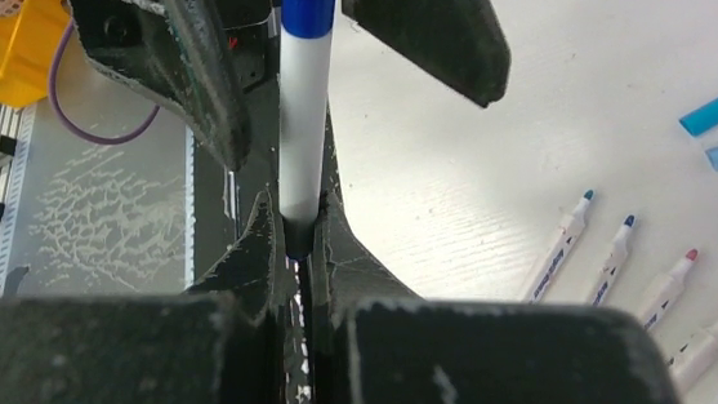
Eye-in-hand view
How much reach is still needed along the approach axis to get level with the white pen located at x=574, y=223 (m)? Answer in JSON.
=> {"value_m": 0.066}
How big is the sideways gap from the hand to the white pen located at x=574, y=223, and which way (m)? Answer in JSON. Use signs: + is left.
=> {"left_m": -0.158}
